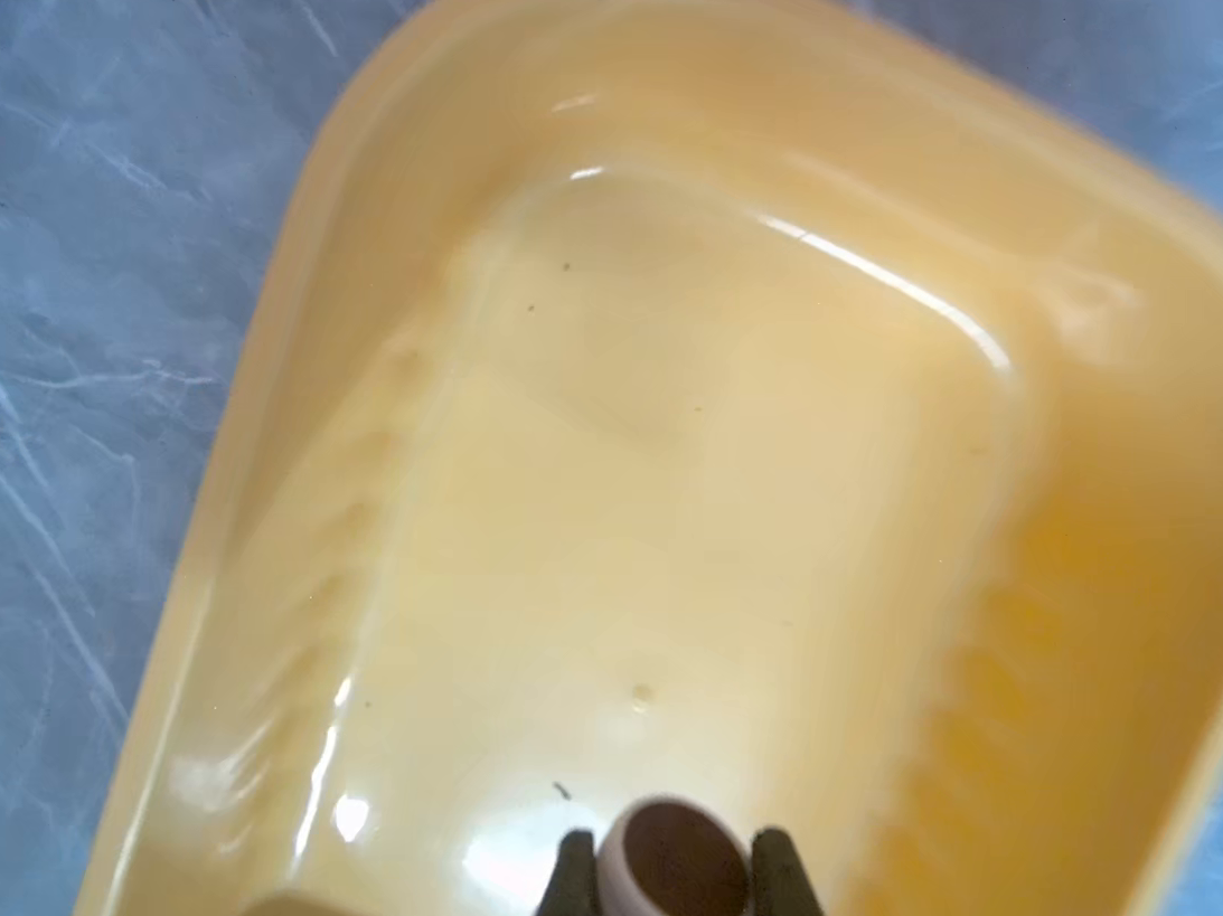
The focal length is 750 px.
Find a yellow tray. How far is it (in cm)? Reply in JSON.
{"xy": [767, 455], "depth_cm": 17.5}
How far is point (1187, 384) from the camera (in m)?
0.13
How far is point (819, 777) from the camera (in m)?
0.19
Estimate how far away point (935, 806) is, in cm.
18.1
